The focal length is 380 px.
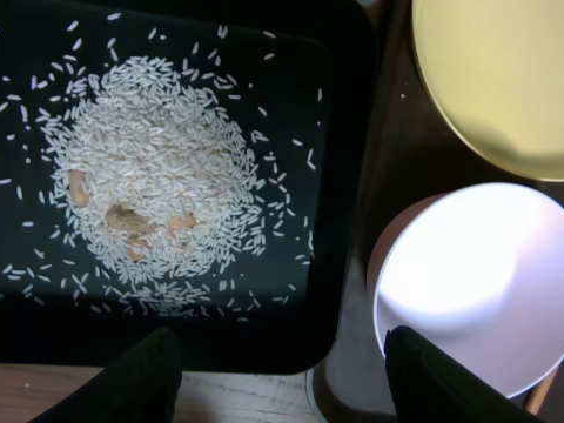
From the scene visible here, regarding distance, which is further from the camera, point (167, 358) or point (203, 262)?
point (203, 262)

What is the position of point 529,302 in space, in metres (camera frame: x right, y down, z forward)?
(0.149, 0.055, 0.228)

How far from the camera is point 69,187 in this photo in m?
0.204

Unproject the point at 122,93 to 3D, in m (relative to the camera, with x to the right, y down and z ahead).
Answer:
(-0.084, -0.062, 0.200)

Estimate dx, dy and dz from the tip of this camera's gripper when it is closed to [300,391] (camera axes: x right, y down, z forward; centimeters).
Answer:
(1.3, 8.3, 15.1)

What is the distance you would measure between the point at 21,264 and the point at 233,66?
0.160 m

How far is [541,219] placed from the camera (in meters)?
0.202

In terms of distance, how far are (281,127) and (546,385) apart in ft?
0.821

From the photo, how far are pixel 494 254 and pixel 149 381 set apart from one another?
0.223m

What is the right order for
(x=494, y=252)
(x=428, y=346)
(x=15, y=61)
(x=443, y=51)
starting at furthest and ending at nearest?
(x=494, y=252) → (x=443, y=51) → (x=15, y=61) → (x=428, y=346)

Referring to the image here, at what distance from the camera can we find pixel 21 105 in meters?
0.196

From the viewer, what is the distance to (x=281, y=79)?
21.0cm

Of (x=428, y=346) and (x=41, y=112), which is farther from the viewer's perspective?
(x=41, y=112)

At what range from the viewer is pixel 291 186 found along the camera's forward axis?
8.67 inches

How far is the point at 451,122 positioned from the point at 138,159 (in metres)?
0.172

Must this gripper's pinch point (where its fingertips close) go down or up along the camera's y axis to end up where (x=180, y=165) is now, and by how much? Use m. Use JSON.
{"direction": "up", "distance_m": 0.058}

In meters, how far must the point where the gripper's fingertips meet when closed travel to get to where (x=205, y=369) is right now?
0.110

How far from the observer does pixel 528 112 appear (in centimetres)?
22.8

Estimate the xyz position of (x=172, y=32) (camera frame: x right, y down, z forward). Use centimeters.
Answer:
(-5.8, -9.4, 19.9)

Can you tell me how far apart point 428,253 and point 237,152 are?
0.129 meters

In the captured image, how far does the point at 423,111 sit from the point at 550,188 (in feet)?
0.327

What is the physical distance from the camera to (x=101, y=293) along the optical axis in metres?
0.217

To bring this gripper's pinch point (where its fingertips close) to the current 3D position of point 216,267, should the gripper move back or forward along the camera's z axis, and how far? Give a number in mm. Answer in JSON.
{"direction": "forward", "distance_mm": 127}

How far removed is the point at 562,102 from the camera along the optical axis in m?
0.230

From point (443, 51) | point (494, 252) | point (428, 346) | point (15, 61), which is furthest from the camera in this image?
point (494, 252)

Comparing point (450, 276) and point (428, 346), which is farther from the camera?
point (450, 276)

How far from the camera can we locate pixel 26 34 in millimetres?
191
